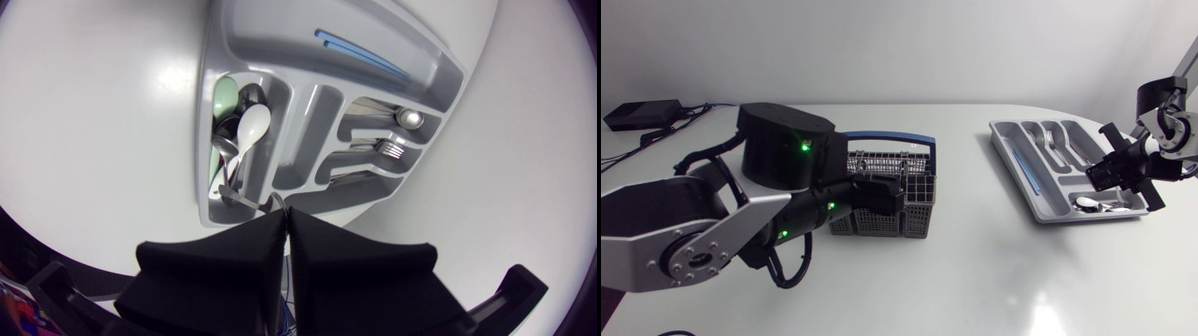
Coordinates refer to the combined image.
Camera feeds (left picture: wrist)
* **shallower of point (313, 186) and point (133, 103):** point (133, 103)
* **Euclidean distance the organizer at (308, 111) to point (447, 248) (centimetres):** 58
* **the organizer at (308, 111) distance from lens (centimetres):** 21
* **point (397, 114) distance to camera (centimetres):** 30
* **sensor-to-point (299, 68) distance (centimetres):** 15
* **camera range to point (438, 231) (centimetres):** 48
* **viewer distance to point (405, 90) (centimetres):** 26
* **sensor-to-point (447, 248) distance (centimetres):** 44
